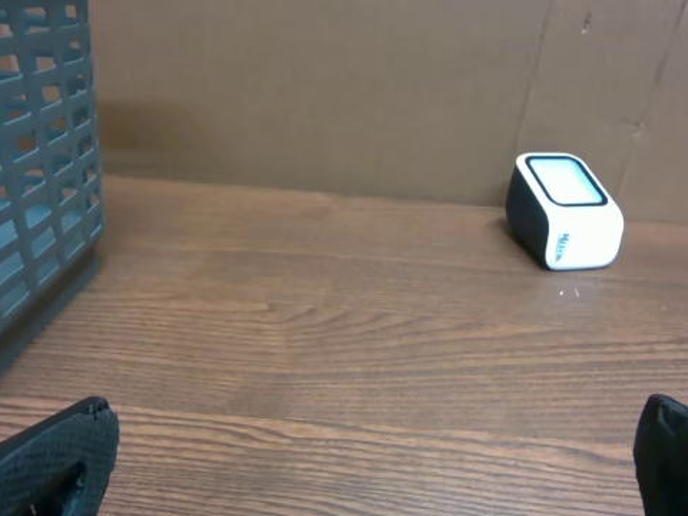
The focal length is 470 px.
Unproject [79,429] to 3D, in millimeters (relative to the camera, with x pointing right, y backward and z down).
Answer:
(-47, -84, 30)

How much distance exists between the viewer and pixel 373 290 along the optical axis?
1.440ft

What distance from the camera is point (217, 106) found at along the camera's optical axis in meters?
0.604

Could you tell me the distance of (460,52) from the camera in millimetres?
535

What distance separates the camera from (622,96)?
535mm

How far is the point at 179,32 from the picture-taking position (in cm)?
56.5

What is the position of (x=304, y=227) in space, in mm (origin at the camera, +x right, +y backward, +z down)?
(-45, -541, -35)

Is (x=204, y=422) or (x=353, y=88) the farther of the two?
(x=353, y=88)

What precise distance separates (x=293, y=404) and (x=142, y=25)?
0.500 metres

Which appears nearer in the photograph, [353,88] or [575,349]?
[575,349]

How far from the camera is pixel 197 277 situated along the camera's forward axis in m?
0.441

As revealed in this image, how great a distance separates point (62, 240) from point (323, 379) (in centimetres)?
22.4

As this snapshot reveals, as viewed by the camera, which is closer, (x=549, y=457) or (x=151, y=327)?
(x=549, y=457)

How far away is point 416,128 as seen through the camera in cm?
58.5

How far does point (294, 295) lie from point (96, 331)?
0.523ft

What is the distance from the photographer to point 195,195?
1.968ft

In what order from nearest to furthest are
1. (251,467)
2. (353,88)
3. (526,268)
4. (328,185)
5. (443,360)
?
(251,467), (443,360), (526,268), (353,88), (328,185)

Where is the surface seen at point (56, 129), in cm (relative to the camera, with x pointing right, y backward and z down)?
(-20.5, -34.1, -9.2)

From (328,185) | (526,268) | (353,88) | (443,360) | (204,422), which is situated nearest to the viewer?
(204,422)

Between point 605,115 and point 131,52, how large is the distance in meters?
0.587

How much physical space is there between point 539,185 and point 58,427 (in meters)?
0.493

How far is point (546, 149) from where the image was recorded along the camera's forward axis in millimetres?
577

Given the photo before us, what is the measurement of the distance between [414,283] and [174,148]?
0.391 m
